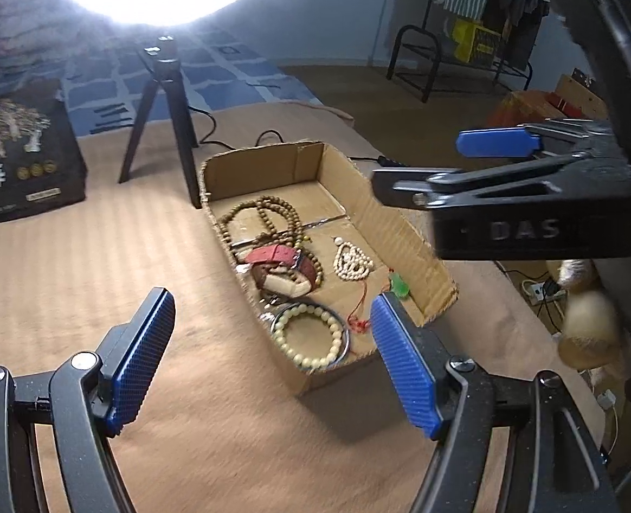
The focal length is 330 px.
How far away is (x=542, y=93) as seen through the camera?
1471 mm

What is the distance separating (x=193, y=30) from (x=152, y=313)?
1.299 metres

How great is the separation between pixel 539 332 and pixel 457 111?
1.718m

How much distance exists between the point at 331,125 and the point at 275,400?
0.493 meters

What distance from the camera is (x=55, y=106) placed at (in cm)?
26.4

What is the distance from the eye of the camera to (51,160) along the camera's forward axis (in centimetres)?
29.5

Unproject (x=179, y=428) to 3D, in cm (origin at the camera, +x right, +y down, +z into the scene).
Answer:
(-10.1, 14.1, 22.6)

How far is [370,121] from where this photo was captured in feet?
4.599

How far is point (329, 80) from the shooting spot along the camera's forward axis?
164.1 centimetres

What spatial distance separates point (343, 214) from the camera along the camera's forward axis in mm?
415

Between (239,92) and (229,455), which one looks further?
(239,92)

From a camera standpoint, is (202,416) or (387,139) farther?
(387,139)

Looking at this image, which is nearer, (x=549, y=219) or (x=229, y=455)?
(x=549, y=219)

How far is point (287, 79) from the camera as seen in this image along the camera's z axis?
0.726 m

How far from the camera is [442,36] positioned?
154.5cm

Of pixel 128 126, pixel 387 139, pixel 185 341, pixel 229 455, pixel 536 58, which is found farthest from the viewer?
pixel 536 58

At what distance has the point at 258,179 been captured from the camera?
40.5cm

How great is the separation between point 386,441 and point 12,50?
4.071 ft

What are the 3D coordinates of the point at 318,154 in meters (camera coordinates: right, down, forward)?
(0.005, -0.132, 0.422)

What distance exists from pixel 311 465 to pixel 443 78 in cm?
246.2

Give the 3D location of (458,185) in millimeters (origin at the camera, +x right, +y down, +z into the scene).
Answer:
(49, -22, 105)

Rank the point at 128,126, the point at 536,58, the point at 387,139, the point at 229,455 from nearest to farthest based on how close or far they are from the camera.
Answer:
the point at 229,455
the point at 128,126
the point at 387,139
the point at 536,58

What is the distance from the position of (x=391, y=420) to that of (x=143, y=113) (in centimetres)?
42.4
